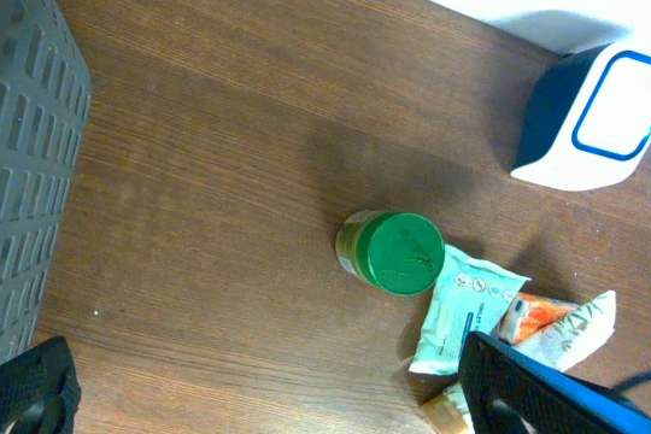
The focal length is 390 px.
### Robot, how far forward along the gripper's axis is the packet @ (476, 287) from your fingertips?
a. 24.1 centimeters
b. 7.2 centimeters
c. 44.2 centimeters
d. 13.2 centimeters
a

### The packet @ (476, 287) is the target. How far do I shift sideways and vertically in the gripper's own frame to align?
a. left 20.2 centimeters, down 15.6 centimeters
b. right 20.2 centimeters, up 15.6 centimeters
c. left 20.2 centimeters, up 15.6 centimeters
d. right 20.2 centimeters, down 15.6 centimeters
d

